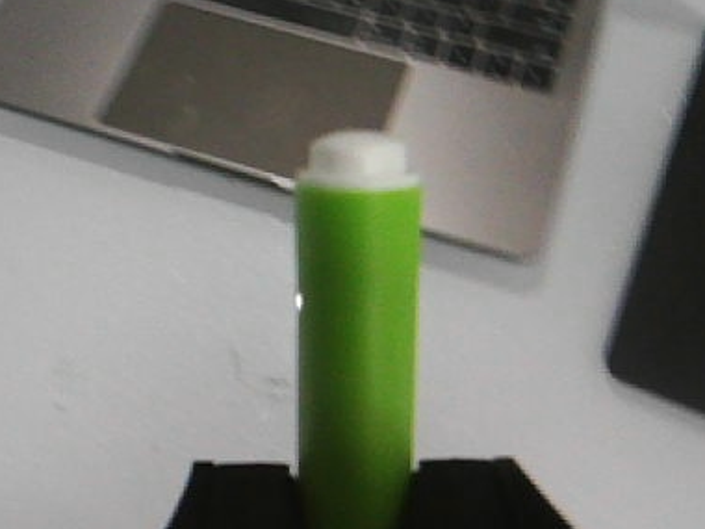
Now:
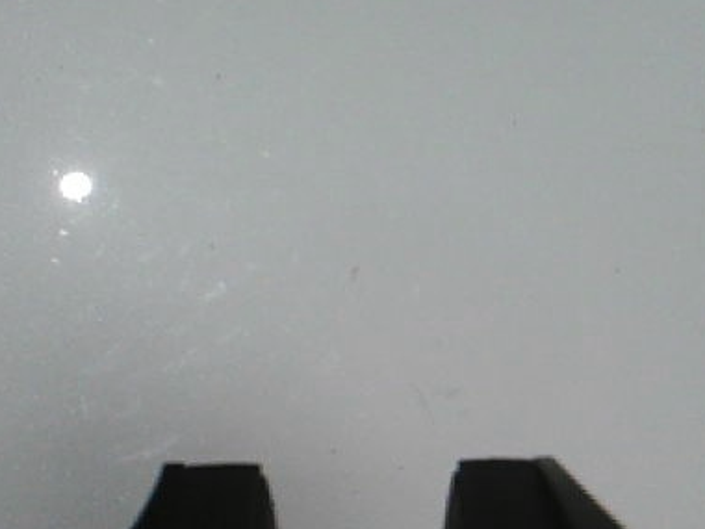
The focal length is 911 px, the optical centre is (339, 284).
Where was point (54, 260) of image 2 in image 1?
out of view
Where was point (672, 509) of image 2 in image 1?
out of view
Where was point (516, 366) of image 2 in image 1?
out of view
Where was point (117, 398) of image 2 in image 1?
out of view
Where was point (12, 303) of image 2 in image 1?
out of view
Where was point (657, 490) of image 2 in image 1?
out of view
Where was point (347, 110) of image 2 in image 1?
out of view
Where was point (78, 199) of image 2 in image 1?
out of view
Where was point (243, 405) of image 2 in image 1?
out of view
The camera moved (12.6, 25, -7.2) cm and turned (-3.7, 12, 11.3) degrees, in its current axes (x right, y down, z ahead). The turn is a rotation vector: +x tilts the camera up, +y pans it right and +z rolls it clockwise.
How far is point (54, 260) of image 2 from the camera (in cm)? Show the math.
Same point in image 1: out of view, so can't triangulate
Depth by eye ≈ 36.0 cm
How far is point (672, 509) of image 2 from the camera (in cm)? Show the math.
Same point in image 1: out of view, so can't triangulate
Depth by eye ≈ 33.6 cm
